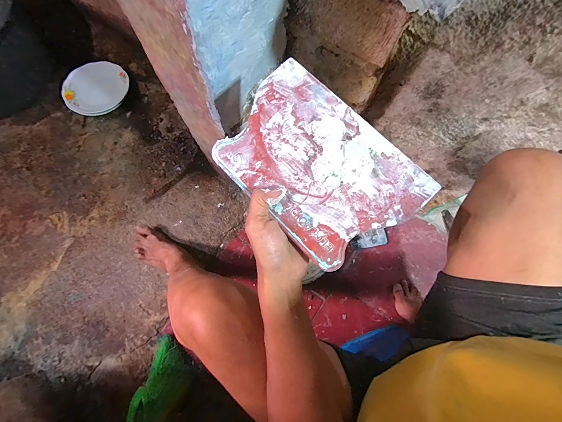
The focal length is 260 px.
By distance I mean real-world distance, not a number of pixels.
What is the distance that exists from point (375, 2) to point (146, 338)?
0.773 metres

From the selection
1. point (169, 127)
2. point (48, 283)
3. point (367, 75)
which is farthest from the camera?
point (169, 127)

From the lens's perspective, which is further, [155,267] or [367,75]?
[155,267]

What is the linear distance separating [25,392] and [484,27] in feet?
3.353

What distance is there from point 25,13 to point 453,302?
4.339 ft

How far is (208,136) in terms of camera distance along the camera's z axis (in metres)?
0.543

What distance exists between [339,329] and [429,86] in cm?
56.1

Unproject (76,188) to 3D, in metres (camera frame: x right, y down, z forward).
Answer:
(-0.627, -0.069, 0.807)

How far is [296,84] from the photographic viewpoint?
0.290m

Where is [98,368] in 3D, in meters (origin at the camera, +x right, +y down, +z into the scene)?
(-0.411, 0.354, 0.592)

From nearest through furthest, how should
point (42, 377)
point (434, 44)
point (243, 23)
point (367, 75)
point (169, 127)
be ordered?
1. point (243, 23)
2. point (434, 44)
3. point (367, 75)
4. point (42, 377)
5. point (169, 127)

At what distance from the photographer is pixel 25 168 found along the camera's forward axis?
839 mm

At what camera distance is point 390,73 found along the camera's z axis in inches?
17.55

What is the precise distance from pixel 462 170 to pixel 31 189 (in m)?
1.165

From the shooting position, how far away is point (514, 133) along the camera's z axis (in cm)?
40.8

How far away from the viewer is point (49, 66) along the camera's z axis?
86.3 centimetres

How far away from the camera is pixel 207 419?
0.594 meters

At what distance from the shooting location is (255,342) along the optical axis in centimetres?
27.9

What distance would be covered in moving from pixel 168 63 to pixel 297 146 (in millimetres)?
255

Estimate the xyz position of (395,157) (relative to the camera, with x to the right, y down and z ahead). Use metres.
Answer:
(0.117, -0.055, 0.270)

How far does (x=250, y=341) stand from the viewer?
0.276 metres

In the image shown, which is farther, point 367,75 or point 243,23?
point 367,75

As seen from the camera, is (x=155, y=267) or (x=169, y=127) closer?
(x=155, y=267)
